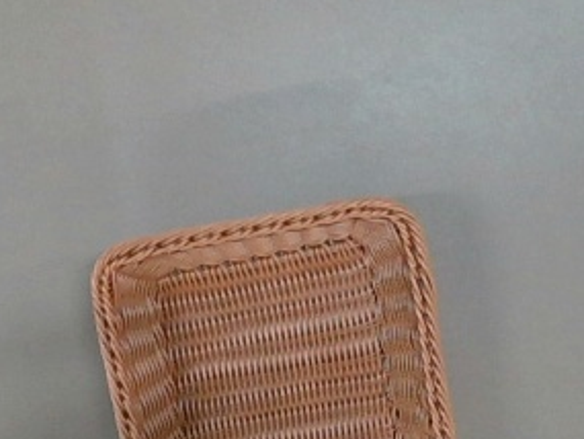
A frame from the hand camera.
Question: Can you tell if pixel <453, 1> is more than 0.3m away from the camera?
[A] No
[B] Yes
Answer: [B] Yes

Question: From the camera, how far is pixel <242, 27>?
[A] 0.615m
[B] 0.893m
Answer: [A] 0.615m

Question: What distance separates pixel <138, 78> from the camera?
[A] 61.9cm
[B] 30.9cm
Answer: [A] 61.9cm

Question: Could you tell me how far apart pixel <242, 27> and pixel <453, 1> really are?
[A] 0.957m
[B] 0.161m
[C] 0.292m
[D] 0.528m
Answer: [B] 0.161m

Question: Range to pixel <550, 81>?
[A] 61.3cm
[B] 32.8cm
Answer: [A] 61.3cm

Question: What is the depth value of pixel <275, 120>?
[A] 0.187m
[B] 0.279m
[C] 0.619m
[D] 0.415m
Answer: [C] 0.619m

